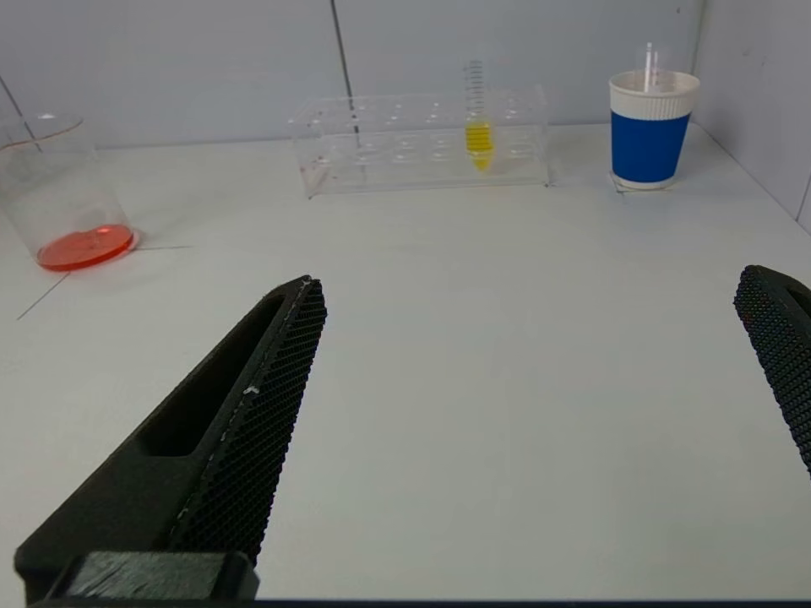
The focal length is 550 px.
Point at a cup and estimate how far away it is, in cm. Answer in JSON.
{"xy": [650, 112], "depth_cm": 46.0}
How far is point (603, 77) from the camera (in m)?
0.644
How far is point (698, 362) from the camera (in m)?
0.323
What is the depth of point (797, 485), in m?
0.253
